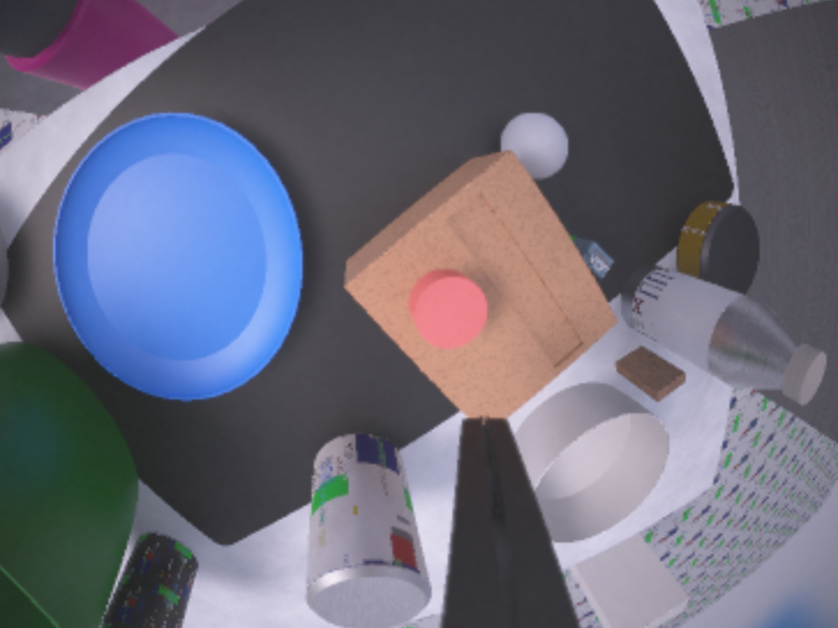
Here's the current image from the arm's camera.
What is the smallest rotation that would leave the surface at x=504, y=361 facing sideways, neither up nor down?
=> 90°
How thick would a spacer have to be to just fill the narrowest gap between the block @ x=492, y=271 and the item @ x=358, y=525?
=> 6.4 cm
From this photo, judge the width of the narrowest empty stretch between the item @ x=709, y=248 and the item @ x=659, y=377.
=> 5.9 cm
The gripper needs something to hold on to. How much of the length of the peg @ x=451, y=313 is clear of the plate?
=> 1.7 cm
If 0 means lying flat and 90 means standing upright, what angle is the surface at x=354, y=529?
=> 90°
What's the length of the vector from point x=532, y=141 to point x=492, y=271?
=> 7.6 cm
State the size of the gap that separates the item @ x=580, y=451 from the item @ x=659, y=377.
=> 1.0 cm
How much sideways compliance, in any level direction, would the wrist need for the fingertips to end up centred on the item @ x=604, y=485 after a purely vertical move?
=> 19.0 cm
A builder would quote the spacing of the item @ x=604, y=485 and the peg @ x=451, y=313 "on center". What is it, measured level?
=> 20.3 cm
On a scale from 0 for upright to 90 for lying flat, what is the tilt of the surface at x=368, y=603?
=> 90°
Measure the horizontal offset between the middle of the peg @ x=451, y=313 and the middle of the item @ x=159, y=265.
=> 15.9 cm
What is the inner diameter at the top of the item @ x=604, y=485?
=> 12.7 cm
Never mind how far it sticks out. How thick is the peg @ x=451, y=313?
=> 3.1 cm
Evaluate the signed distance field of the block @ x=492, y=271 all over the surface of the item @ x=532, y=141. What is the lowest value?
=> 1.1 cm
